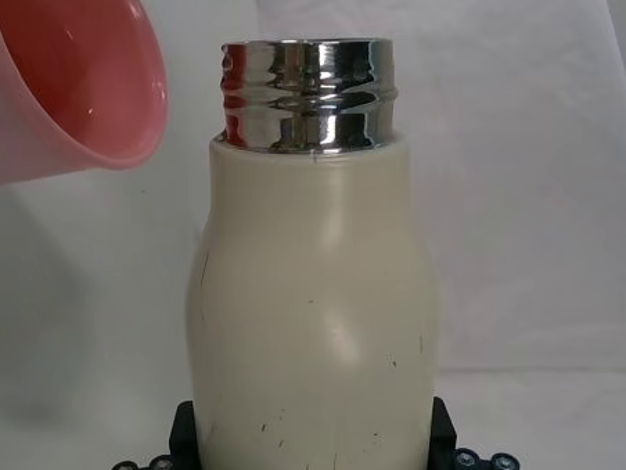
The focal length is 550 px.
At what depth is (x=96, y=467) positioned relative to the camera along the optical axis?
0.717ft

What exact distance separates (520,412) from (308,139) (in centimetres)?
43.4

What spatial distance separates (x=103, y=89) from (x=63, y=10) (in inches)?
0.99

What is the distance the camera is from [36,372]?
0.201 m

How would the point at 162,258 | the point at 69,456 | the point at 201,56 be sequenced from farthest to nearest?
the point at 201,56 > the point at 162,258 > the point at 69,456

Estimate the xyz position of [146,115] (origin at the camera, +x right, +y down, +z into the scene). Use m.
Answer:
(-0.050, -0.036, 0.162)

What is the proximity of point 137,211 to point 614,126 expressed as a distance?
0.401 m

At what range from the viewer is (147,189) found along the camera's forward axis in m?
0.296

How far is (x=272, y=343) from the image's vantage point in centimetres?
12.0

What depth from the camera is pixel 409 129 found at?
1.728ft

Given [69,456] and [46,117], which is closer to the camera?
[46,117]

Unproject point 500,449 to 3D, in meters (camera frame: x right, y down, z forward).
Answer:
(0.162, 0.186, 0.475)

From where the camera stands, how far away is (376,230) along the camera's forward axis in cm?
12.2

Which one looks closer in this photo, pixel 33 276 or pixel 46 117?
pixel 46 117

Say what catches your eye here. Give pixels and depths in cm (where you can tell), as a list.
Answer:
- thermos (313, 316): 11.9 cm
- cup lid (24, 81)

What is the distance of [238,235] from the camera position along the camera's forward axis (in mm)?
122

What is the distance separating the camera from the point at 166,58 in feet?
1.135

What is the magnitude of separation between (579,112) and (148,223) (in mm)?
383
